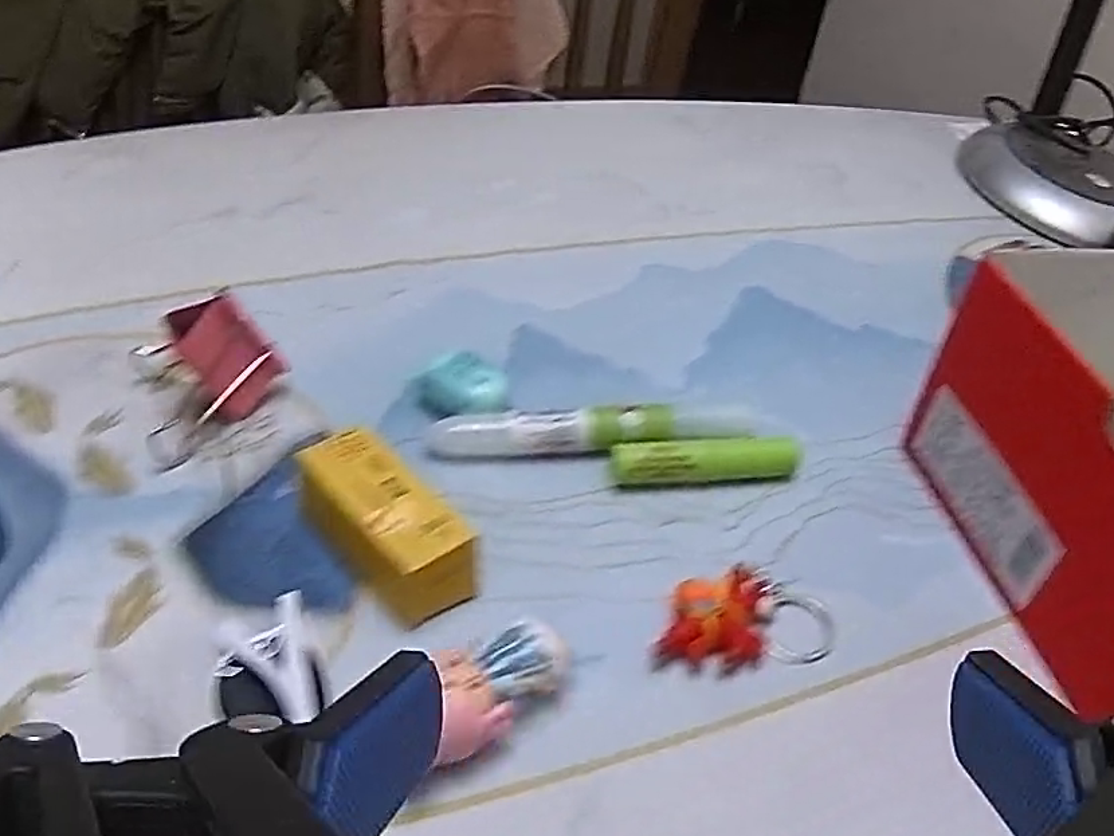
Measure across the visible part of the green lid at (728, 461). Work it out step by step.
Actual span ~ 8.3 cm
Endpoints: (611, 466), (800, 458)
Apparent span = sqrt((800 - 611)**2 + (466 - 458)**2) = 189 px
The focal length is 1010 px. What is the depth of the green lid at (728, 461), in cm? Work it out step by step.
Distance from the camera = focal length * actual span / apparent span = 1010 * 8.3 / 189 = 44.4 cm
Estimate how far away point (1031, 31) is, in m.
1.000
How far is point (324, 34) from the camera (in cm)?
111.0
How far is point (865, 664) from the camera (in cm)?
37.2
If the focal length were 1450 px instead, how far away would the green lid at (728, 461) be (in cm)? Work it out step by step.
Distance from the camera = focal length * actual span / apparent span = 1450 * 8.3 / 189 = 63.7 cm
